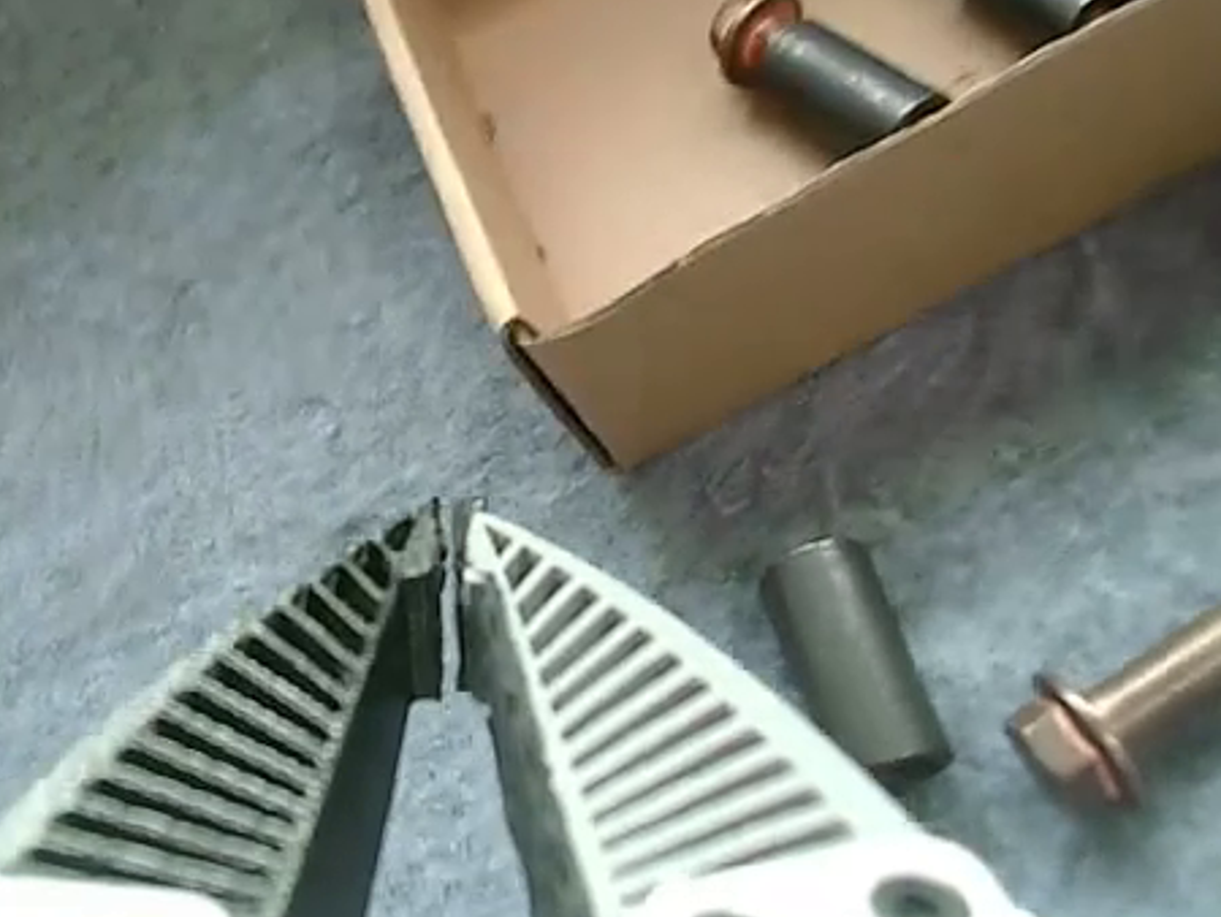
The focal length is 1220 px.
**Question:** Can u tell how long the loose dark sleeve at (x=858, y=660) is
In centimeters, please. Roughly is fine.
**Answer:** 4

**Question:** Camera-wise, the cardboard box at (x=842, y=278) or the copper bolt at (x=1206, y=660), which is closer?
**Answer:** copper bolt

